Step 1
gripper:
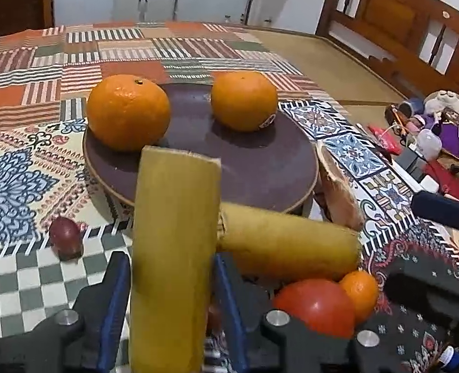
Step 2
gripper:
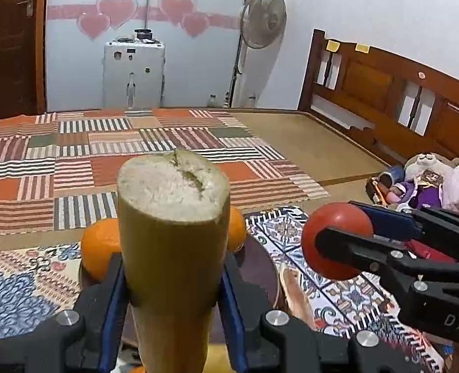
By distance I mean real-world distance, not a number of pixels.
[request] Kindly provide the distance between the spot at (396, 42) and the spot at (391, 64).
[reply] approximately 117 millimetres
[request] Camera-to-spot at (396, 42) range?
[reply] approximately 1208 millimetres
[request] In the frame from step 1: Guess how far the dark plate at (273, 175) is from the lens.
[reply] approximately 252 millimetres
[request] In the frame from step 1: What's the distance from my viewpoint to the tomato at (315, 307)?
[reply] approximately 134 millimetres
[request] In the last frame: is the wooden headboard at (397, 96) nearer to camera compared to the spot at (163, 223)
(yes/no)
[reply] no
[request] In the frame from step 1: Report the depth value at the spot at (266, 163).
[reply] approximately 265 millimetres
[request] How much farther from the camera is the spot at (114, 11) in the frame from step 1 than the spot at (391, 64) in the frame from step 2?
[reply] 200 millimetres
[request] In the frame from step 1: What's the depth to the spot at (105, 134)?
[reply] approximately 210 millimetres
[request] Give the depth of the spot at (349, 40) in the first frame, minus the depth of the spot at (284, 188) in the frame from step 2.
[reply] 547 millimetres
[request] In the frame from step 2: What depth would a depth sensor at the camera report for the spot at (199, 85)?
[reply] approximately 2266 millimetres
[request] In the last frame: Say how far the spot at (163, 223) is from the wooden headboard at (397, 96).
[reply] approximately 1512 millimetres
